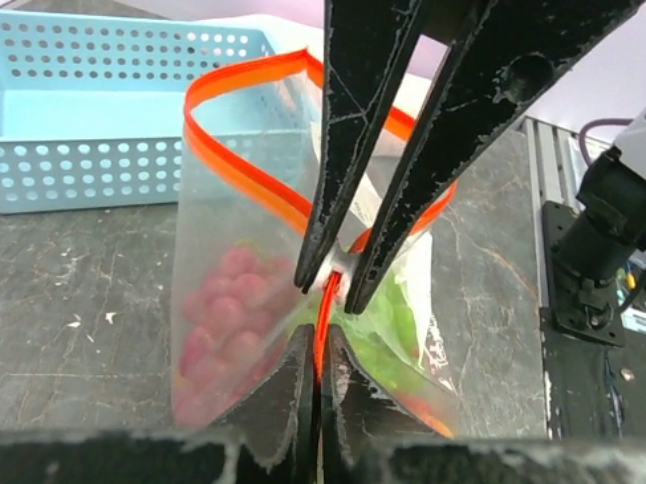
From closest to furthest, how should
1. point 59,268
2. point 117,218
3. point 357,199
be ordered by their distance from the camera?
1. point 357,199
2. point 59,268
3. point 117,218

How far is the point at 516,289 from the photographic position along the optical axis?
0.507 metres

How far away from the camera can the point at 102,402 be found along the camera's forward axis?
0.340 metres

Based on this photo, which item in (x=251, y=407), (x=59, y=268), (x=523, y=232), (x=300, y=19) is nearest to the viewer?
(x=251, y=407)

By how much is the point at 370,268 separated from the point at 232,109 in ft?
1.695

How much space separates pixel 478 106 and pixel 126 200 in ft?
1.386

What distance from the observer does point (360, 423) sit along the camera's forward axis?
7.9 centimetres

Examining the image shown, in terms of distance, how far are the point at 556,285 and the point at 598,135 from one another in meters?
0.372

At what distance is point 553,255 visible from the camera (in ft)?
1.767

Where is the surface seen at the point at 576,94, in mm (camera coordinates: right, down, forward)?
(361, -209, 740)

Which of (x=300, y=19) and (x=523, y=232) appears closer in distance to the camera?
(x=523, y=232)

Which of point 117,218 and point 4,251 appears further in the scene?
point 117,218

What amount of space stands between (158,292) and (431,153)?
1.149ft

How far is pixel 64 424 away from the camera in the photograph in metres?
0.324

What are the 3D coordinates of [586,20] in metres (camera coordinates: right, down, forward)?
(0.040, -0.033, 0.079)

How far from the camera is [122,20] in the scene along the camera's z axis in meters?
0.546

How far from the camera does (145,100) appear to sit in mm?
593

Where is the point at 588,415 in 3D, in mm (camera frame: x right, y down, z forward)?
(218, 143, 414)

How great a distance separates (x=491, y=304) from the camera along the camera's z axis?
19.14 inches

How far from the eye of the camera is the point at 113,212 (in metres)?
0.465

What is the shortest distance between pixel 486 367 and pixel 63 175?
384 millimetres

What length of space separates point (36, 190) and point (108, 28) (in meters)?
0.216
